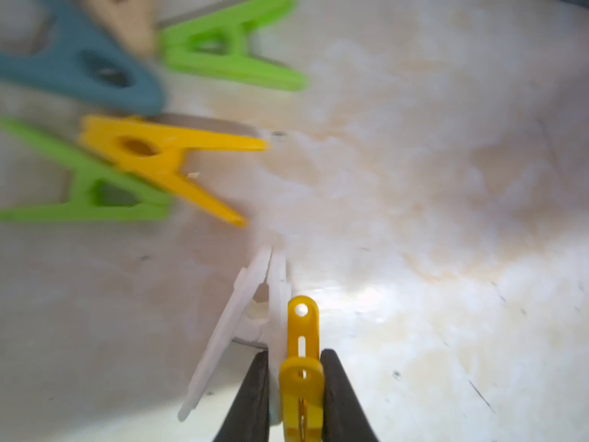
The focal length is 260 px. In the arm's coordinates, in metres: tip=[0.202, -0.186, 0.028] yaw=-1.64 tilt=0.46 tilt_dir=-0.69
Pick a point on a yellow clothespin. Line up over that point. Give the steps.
Yellow clothespin: pixel (300, 374)
Going straight down, the gripper lands at: (290, 370)
Error right in the image ≈ -0.003 m
Error up in the image ≈ 0.013 m
Image right, in the arm's axes = (cos(yaw), sin(yaw)) = (cos(-1.64), sin(-1.64)) = (-0.069, -0.998)
Image up, in the arm's axes = (-sin(yaw), cos(yaw)) = (0.998, -0.069)
Move = error right · image right + error up · image up = -0.003 · (-0.069, -0.998) + 0.013 · (0.998, -0.069) = (0.013, 0.002) m
New position = tip + move = (0.202, -0.186) + (0.013, 0.002) = (0.215, -0.184) m
Length of the move = √(0.013² + 0.002²) = 0.013 m
Lined up to begin with (within 0.02 m)? 0.013 < 0.02, so yes
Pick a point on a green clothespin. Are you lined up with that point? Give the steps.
Green clothespin: pixel (87, 207)
Going straight down, the gripper lands at: (290, 370)
Error right in the image ≈ -0.063 m
Error up in the image ≈ 0.057 m
Image right, in the arm's axes = (cos(yaw), sin(yaw)) = (cos(-1.64), sin(-1.64)) = (-0.069, -0.998)
Image up, in the arm's axes = (-sin(yaw), cos(yaw)) = (0.998, -0.069)
Move = error right · image right + error up · image up = -0.063 · (-0.069, -0.998) + 0.057 · (0.998, -0.069) = (0.061, 0.059) m
New position = tip + move = (0.202, -0.186) + (0.061, 0.059) = (0.263, -0.127) m
Length of the move = √(0.061² + 0.059²) = 0.085 m
Lined up (within 0.02 m)? 0.085 ≥ 0.02, so no
